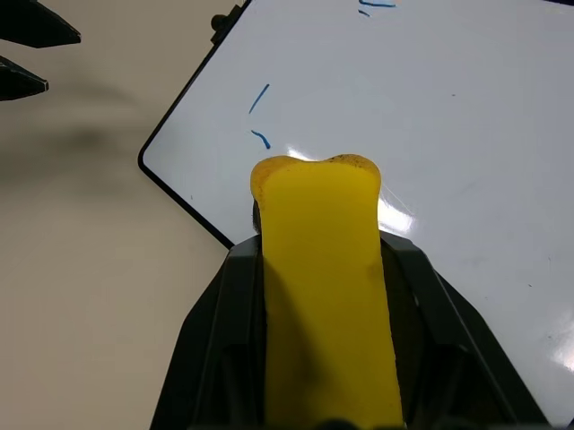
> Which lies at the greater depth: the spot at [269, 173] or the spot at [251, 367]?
spot at [269, 173]
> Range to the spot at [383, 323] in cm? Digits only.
7.7
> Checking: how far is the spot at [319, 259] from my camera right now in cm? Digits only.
8.1
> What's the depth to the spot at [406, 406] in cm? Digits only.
6.9
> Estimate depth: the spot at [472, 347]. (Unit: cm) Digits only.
6.1
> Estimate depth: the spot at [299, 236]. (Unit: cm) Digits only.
8.4
